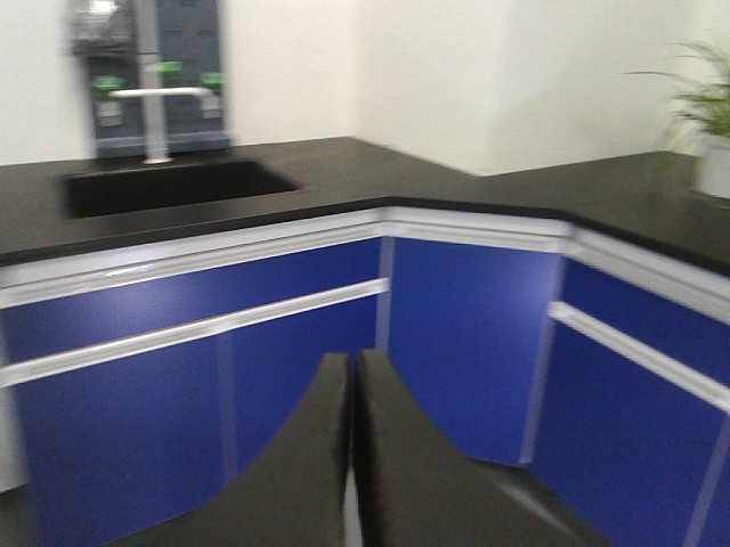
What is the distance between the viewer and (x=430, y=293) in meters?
1.303

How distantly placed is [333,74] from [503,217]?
3.093 feet

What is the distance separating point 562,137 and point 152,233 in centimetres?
109.0

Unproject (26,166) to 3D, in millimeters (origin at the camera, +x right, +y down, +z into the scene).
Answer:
(-871, -215, 1513)

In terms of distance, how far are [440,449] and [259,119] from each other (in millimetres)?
1830

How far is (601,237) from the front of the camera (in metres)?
1.079

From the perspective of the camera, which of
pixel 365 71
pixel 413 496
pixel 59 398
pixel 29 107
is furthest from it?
pixel 365 71

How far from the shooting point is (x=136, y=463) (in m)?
1.186

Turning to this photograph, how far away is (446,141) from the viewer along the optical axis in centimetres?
151.4

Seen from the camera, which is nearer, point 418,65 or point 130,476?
point 130,476

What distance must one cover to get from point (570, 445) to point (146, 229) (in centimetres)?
99.9

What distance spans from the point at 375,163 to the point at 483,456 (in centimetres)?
82.3

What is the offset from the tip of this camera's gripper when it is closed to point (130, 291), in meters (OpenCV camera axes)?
(-0.418, 0.053, 0.941)

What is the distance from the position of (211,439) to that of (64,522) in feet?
1.058

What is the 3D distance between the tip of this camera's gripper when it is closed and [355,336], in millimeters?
1251

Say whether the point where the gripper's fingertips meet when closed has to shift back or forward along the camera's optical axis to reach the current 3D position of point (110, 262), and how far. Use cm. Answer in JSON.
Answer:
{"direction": "forward", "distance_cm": 90.6}

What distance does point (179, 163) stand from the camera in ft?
5.030

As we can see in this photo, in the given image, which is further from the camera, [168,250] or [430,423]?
[168,250]

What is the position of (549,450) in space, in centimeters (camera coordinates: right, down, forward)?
(45.3, 47.0, 130.3)

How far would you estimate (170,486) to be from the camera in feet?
4.089

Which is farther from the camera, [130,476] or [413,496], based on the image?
[130,476]

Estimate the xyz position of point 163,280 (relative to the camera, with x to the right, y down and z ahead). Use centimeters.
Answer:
(-36.4, 6.5, 108.5)

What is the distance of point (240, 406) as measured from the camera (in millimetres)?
1264

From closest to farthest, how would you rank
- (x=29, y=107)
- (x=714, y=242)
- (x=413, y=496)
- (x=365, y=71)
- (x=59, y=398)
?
(x=413, y=496), (x=714, y=242), (x=59, y=398), (x=29, y=107), (x=365, y=71)

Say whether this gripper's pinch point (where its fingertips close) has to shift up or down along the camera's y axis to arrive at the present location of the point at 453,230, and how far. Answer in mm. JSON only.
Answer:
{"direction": "up", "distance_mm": 67}

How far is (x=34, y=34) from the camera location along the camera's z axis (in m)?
1.453

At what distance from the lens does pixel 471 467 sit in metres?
0.076
